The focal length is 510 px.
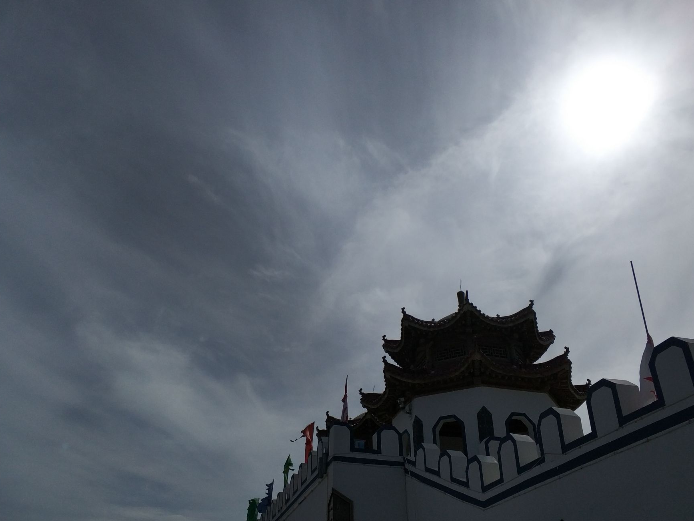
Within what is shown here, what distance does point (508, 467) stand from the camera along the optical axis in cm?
1169

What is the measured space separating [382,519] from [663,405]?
10548 mm

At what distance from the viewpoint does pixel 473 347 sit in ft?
72.8

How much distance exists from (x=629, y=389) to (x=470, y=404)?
11541 millimetres

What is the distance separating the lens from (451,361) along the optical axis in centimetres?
2237

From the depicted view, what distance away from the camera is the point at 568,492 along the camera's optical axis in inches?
370

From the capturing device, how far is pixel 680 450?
23.6ft

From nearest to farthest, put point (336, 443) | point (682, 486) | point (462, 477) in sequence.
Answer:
point (682, 486) < point (462, 477) < point (336, 443)

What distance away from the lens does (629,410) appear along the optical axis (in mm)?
8560

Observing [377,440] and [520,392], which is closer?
[377,440]

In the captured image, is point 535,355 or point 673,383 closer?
point 673,383

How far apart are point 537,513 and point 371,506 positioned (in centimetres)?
683

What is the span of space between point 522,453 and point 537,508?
4.45 feet

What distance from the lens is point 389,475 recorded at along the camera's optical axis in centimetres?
1638

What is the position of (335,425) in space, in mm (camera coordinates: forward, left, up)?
(16994, 364, -5573)

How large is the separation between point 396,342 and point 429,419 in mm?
5348

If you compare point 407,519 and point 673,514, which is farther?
point 407,519

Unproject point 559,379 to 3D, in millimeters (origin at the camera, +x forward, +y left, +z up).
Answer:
(20487, -8625, -4853)

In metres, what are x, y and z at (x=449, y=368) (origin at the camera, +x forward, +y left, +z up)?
(21.68, -4.41, -4.64)

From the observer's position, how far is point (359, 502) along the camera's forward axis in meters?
15.6

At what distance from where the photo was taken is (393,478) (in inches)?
644

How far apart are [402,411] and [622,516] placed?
14.2 m

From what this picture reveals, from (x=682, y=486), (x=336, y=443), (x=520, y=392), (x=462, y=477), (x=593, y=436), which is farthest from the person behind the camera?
(x=520, y=392)
